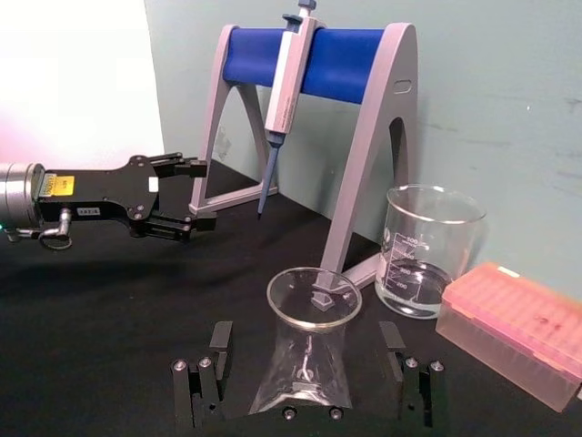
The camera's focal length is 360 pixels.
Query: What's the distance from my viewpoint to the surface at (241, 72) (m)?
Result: Depth: 0.476 metres.
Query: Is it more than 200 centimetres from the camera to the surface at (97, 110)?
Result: no
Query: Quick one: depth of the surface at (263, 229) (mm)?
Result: Estimated at 533 millimetres.
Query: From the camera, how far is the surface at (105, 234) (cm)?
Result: Roughly 49.9 centimetres.
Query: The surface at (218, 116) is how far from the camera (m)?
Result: 0.528 metres or so.
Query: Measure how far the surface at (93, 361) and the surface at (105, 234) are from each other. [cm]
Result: Best guess: 23.5 centimetres.
